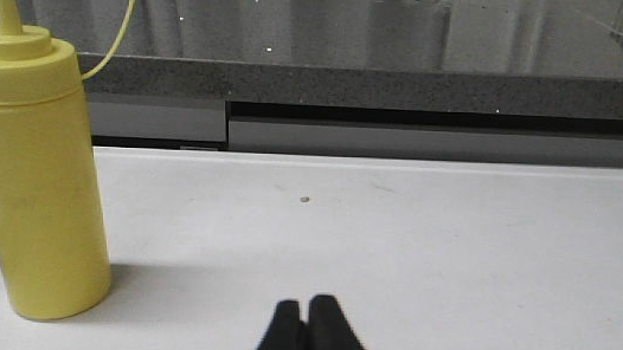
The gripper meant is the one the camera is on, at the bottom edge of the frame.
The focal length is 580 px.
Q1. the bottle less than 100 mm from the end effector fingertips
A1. no

